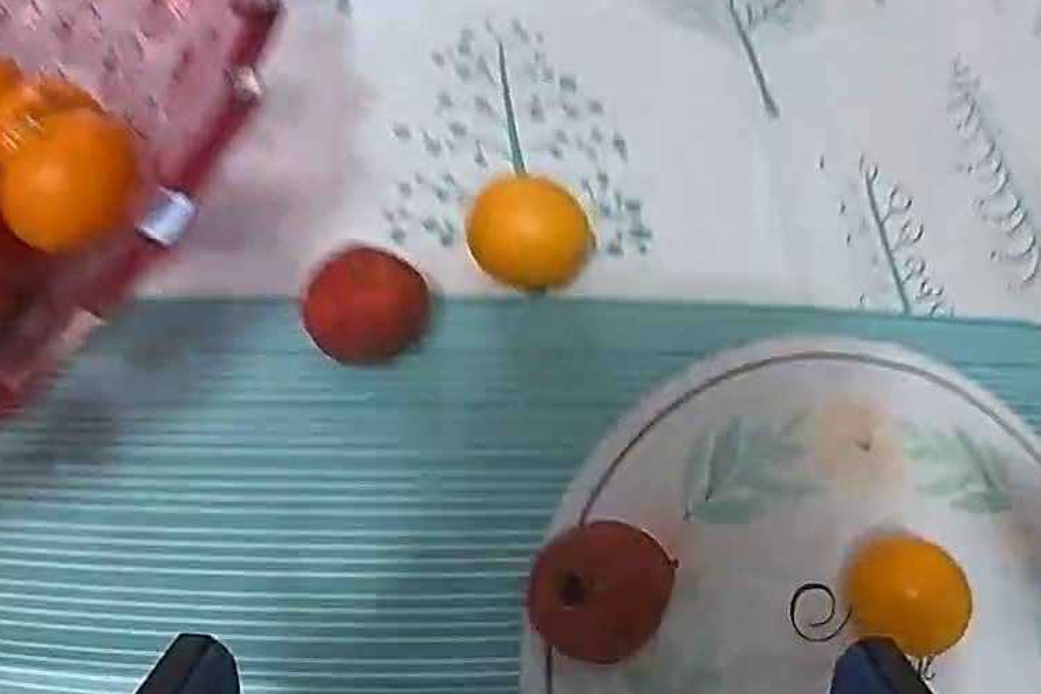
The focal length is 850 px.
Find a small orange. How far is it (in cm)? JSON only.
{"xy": [67, 183], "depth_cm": 18.7}
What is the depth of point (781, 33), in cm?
32.4
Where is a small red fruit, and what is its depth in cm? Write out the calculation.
Position in the image: (365, 306)
Edge pixels: (302, 305), (429, 305)
Size in pixels = 429 - 302 = 127 px
True size ~ 3.4 cm
Depth = focal length * true size / size in pixels = 850 * 3.4 / 127 = 22.8 cm
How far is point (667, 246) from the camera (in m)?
0.267
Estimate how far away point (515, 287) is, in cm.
24.4
